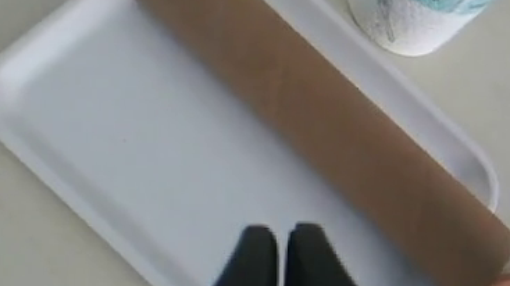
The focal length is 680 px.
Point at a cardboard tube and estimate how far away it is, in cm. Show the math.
Location: (336, 128)
Edge pixels: (292, 147), (352, 83)
Span in the image = sqrt((352 - 292)^2 + (147 - 83)^2) = 88 px
True span ≈ 4.8 cm
Distance from the camera = focal length * true span / span in the image = 680 * 4.8 / 88 = 37.1 cm
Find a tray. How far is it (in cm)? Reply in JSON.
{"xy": [95, 99], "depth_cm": 37.3}
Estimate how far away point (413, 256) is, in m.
0.37
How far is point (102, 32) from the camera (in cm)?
38.9
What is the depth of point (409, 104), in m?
0.43
